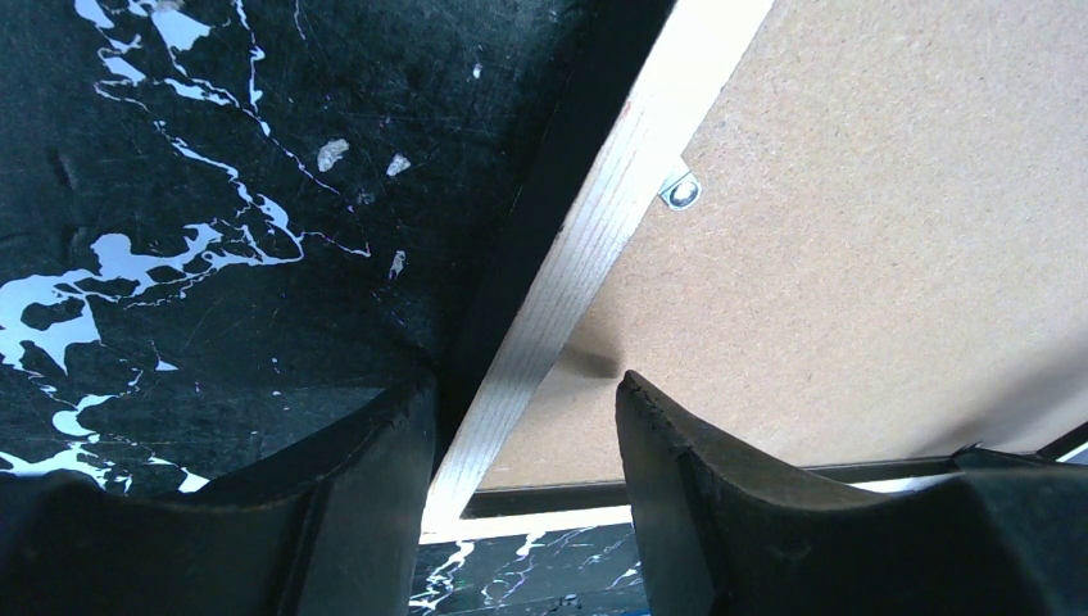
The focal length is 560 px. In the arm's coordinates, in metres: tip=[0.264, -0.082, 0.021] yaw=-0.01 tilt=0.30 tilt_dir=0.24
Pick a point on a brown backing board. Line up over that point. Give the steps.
Brown backing board: at (833, 307)
Spot straight below the gripper: (525, 379)
Error right in the picture ≈ 0.092 m
Error up in the picture ≈ 0.006 m
Picture right, in the arm's axes = (cos(yaw), sin(yaw)) = (cos(-0.01), sin(-0.01)) = (1.000, -0.010)
Picture up, in the arm's axes = (-sin(yaw), cos(yaw)) = (0.010, 1.000)
Move = error right * picture right + error up * picture up = 0.092 * (1.000, -0.010) + 0.006 * (0.010, 1.000) = (0.092, 0.005) m
Target = tip + move = (0.264, -0.082) + (0.092, 0.005) = (0.356, -0.077) m
Distance to move = sqrt(0.092^2 + 0.005^2) = 0.092 m
Already lined up (within 0.02 m)? 0.092 >= 0.02, so no
